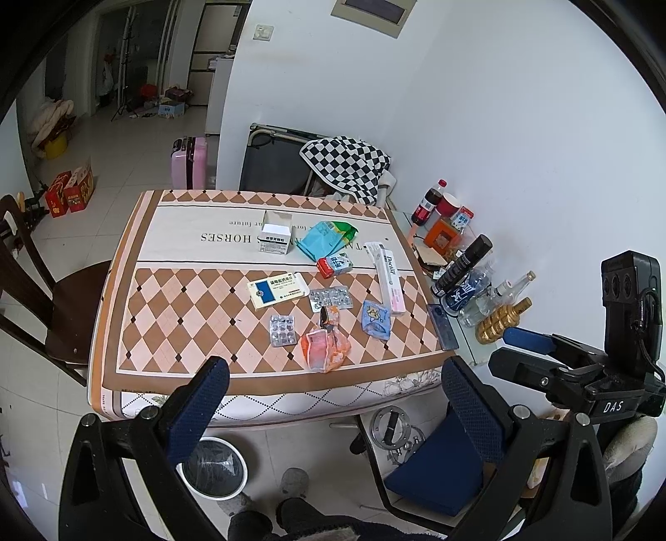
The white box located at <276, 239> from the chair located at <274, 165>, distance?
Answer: 89.6 centimetres
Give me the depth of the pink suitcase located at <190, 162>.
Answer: 125.6 centimetres
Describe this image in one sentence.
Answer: A wide-angle indoor view looks over a table with a brown diamond-patterned cloth holding small boxes, blister packs and plastic packets, with bottles on a side surface to the right and black gripper jaws in the foreground.
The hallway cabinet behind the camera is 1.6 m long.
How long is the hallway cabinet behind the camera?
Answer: 1.6 m
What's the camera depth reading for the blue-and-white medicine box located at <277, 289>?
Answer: 59.4 centimetres
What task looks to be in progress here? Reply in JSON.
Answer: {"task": "possibly sorting or tidying the small packets and boxes on the table"}
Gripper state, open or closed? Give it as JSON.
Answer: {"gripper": "open"}
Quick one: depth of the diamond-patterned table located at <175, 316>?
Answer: 47.5 centimetres
